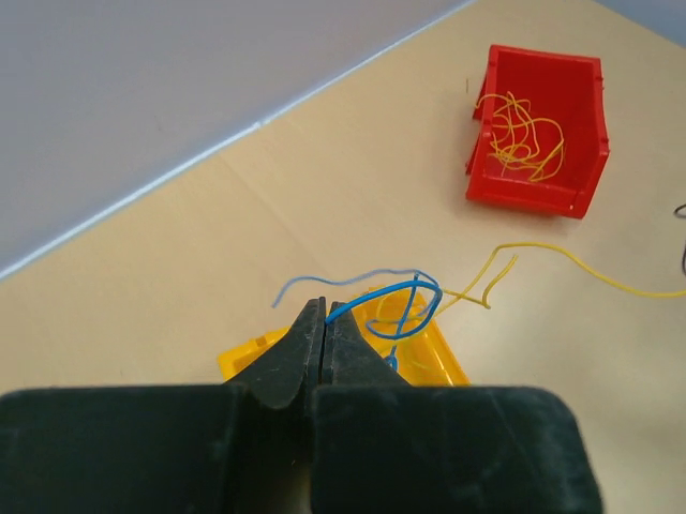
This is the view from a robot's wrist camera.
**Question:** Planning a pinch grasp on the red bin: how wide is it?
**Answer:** Around 12.3 cm, I'd say.

